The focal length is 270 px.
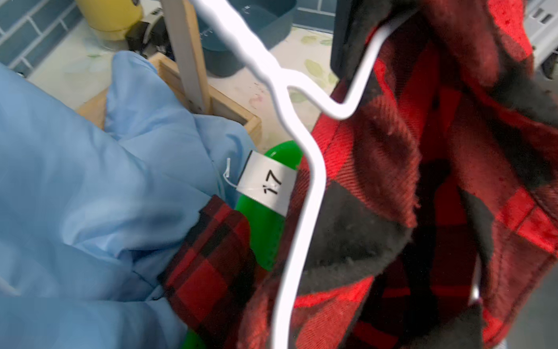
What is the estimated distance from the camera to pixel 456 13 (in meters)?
0.074

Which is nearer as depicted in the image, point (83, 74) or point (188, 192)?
point (188, 192)

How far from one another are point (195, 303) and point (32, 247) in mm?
133

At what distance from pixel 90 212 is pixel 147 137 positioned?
151 mm

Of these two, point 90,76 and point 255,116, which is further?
point 90,76

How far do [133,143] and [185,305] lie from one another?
21.8cm

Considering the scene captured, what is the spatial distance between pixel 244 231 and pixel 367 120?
210mm

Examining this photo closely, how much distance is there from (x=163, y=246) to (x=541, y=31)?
0.469m

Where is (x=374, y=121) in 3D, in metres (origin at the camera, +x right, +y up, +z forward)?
(0.030, 0.015, 0.086)

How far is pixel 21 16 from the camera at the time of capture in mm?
498

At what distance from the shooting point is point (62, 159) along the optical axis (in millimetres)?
213

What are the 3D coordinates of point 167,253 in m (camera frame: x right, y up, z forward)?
(-0.124, -0.081, 0.290)

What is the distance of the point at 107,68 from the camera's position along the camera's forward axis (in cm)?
51.3

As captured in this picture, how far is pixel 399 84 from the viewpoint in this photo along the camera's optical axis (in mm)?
94

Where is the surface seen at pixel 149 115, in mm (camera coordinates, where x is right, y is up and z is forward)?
(-205, 87, 411)

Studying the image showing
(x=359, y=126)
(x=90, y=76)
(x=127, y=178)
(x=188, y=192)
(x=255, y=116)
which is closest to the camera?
(x=359, y=126)

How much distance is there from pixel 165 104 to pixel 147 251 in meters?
0.230

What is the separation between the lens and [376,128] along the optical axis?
86 mm

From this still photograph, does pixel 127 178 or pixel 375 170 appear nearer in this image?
pixel 375 170

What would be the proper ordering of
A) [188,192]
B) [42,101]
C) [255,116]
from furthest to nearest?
[255,116] → [188,192] → [42,101]

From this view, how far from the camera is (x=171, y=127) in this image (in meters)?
0.380

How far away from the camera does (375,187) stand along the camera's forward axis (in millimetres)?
89

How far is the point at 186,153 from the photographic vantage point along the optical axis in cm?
35.6
